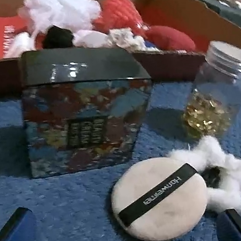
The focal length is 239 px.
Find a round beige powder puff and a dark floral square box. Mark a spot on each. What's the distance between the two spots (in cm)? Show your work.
Round beige powder puff: at (159, 199), depth ≈ 12.7 cm
Dark floral square box: at (85, 115), depth ≈ 12.2 cm
Gap across the image ≈ 5.9 cm
Depth gap = 12.7 - 12.2 = 0.5 cm
Total distance = √(gap across the image² + depth gap²) = √(5.9² + 0.5²) = 5.9 cm
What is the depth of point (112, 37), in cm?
23.7
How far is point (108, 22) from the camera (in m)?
0.30
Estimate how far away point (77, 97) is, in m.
0.11
